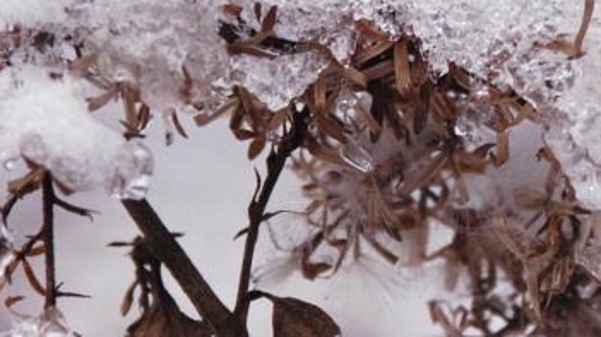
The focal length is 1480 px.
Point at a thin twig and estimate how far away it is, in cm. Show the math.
Position in the image: (262, 204)
Edges: (233, 312), (297, 108)
Apparent size = √((297 − 233)² + (312 − 108)²) = 214 px
Physical size ≈ 2.1 cm
Depth = focal length × physical size / apparent size = 1480 × 2.1 / 214 = 14.5 cm
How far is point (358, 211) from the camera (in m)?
0.159
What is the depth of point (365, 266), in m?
0.166
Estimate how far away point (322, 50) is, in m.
0.136
